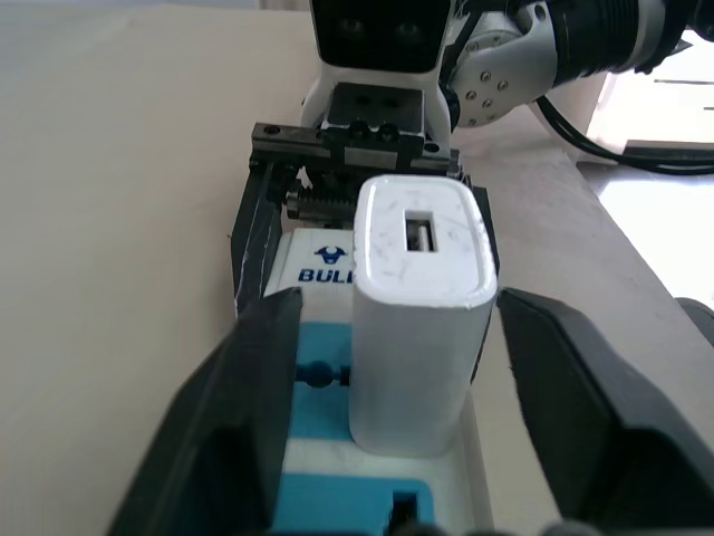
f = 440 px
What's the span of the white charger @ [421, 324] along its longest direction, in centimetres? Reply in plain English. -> The actual length of the white charger @ [421, 324] is close to 6.8cm.
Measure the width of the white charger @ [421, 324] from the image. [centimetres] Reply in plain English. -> A gripper closing on the white charger @ [421, 324] needs an opening of about 2.6cm.
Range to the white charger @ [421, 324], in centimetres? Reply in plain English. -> The white charger @ [421, 324] has a depth from the camera of 7.9cm.
